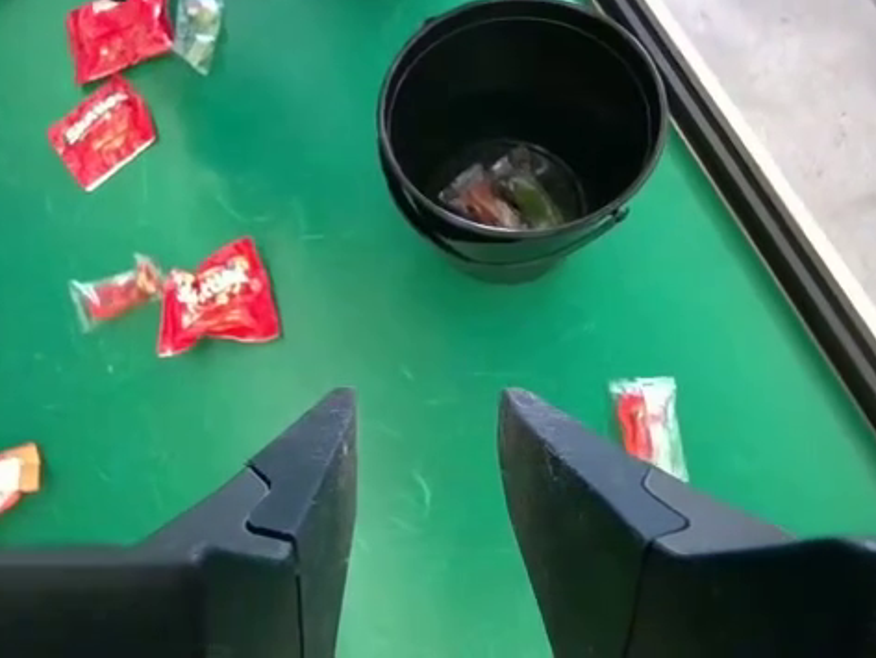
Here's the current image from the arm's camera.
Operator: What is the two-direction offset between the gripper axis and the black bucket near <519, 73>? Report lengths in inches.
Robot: right: 3in, up: 3in
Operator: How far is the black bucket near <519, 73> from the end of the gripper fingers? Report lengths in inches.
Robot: about 13in
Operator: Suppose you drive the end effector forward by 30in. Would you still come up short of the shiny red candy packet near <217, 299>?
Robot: nope
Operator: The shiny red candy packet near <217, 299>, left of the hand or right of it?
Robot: left
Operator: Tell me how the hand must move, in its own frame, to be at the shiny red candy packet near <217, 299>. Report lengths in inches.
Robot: left: 5in, down: 3in, forward: 11in
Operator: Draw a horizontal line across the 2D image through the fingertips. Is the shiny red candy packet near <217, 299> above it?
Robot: yep
